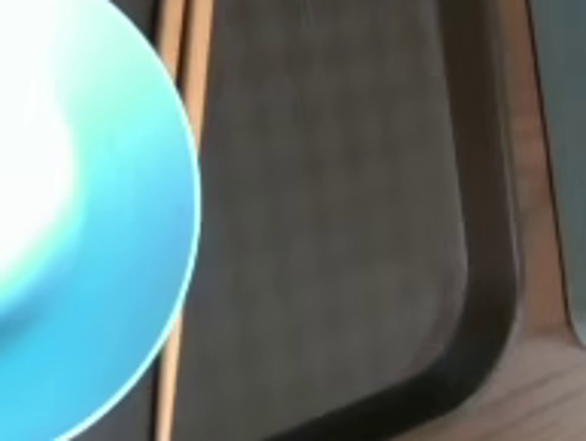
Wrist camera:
closer one (the surface at (323, 107), the surface at (31, 415)) = surface at (31, 415)
camera depth of the surface at (138, 345) (mm) = 245
camera-to-surface at (37, 439) distance (mm) = 230
the surface at (378, 31) observed depth (mm) = 347
distant one of the surface at (453, 418), the surface at (226, 266) = surface at (453, 418)
distance between the surface at (37, 439) and the surface at (226, 266) (mm) = 100
range the surface at (138, 345) to the surface at (31, 415) (mm) = 31
